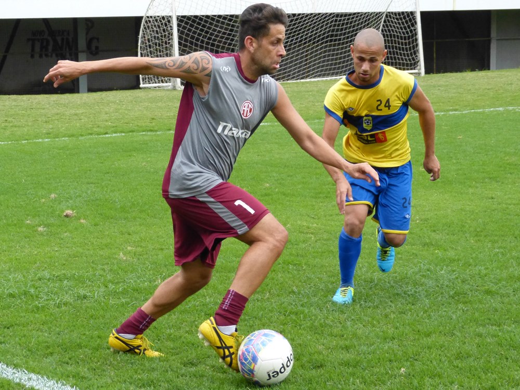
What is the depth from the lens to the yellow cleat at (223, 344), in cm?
532.0
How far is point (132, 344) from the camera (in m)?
5.570
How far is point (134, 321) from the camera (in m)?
5.575
